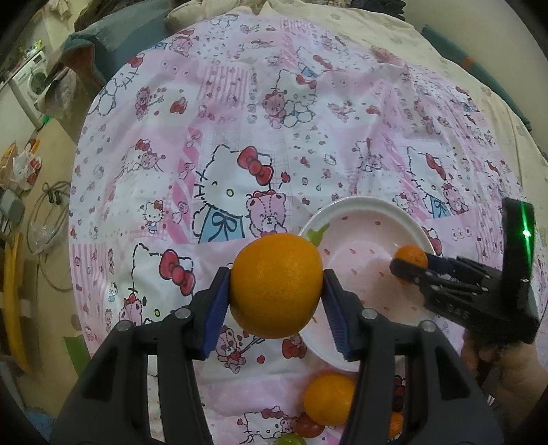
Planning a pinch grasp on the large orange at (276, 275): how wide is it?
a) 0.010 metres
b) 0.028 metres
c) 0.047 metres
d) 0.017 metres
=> c) 0.047 metres
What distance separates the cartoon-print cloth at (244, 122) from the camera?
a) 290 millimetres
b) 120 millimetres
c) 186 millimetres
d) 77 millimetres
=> a) 290 millimetres
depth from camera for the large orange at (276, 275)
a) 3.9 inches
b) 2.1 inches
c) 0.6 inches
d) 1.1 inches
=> a) 3.9 inches
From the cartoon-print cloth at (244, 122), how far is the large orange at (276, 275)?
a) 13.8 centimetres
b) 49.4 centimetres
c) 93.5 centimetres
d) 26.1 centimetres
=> d) 26.1 centimetres
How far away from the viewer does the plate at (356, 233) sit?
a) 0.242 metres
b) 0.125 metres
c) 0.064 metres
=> a) 0.242 metres
